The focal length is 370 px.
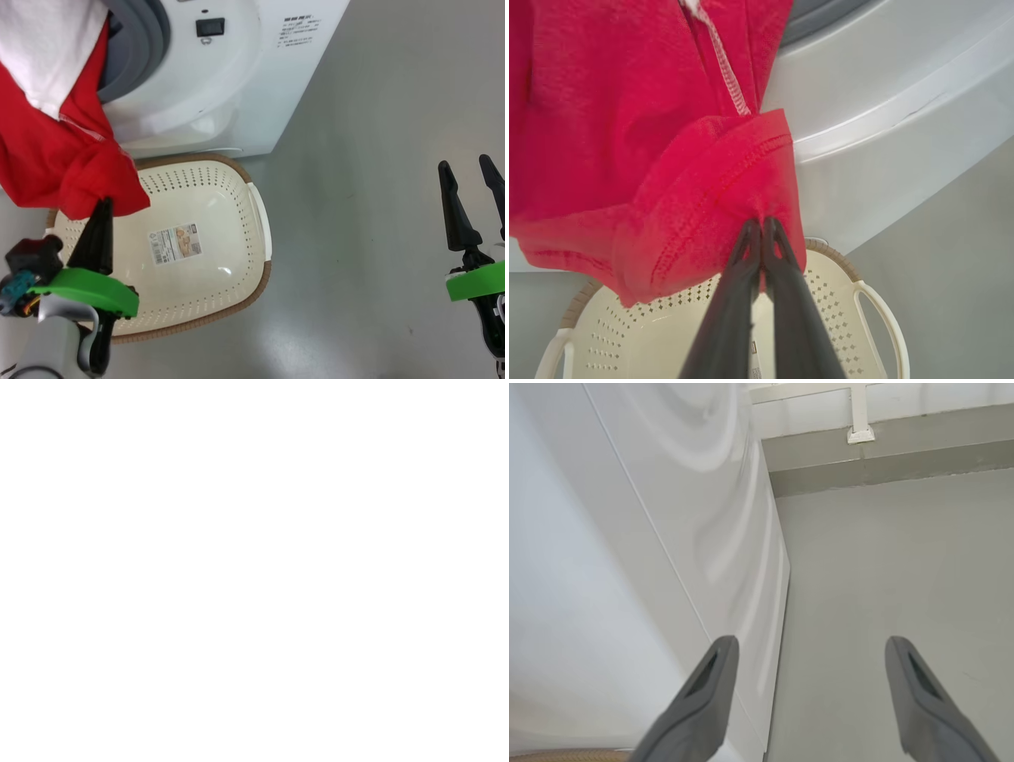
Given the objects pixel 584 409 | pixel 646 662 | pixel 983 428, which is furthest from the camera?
pixel 983 428

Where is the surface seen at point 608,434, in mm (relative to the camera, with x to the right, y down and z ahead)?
(-87, -80, 226)

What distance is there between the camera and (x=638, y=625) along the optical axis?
0.837 feet

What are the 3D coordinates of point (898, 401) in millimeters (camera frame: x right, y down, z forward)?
(390, -485, 1029)

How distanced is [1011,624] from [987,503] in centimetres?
34.8

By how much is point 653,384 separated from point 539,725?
33.2 centimetres

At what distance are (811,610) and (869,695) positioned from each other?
19.8 cm

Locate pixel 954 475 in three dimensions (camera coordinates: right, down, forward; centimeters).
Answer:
(47.7, -23.9, 87.5)

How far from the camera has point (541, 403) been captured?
0.181 metres

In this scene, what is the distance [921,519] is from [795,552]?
285 mm

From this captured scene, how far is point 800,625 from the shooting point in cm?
63.4

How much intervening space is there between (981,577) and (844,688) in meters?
0.321

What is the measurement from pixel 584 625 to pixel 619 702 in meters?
0.100

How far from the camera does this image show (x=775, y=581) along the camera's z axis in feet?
2.009

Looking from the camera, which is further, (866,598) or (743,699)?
(866,598)

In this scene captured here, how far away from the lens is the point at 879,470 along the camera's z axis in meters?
0.912

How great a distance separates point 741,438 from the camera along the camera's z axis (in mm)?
491

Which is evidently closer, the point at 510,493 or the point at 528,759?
the point at 510,493

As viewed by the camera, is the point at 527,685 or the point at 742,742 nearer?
the point at 527,685

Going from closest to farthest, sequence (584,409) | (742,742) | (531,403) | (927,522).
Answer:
(531,403)
(584,409)
(742,742)
(927,522)

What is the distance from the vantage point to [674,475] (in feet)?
0.986

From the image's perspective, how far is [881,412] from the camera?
105.6 cm

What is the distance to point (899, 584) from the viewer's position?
64.9 centimetres
